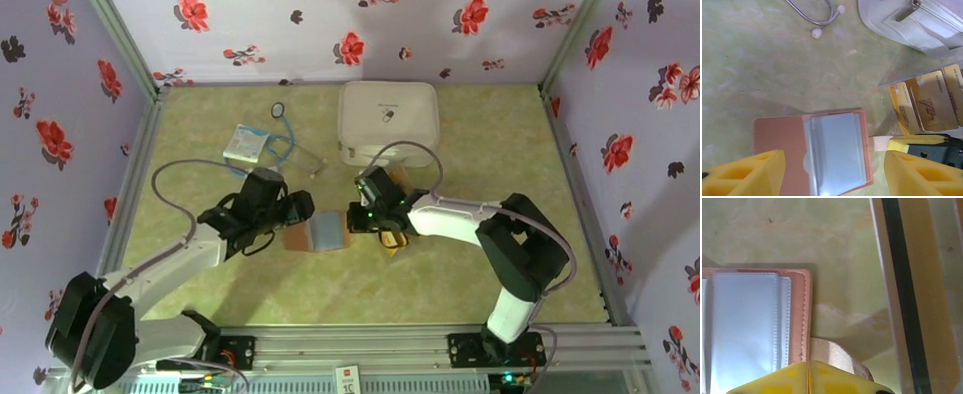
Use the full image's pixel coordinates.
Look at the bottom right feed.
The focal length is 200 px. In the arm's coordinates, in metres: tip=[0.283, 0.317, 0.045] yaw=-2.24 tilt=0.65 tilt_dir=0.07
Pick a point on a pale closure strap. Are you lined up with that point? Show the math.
Pale closure strap: at (836, 353)
Going straight down, the gripper lands at: (831, 353)
Error right in the image ~ 0.003 m
Error up in the image ~ 0.000 m
Image right, in the arm's axes = (cos(yaw), sin(yaw)) = (cos(-2.24), sin(-2.24)) = (-0.620, -0.784)
Image up, in the arm's axes = (-sin(yaw), cos(yaw)) = (0.784, -0.620)
Move = error right * image right + error up * image up = 0.003 * (-0.620, -0.784) + 0.000 * (0.784, -0.620) = (-0.002, -0.002) m
Goal = tip + move = (0.283, 0.317) + (-0.002, -0.002) = (0.281, 0.315) m
Distance to move = sqrt((-0.002)**2 + (-0.002)**2) = 0.003 m
Lined up (within 0.02 m)? 0.003 < 0.02, so yes
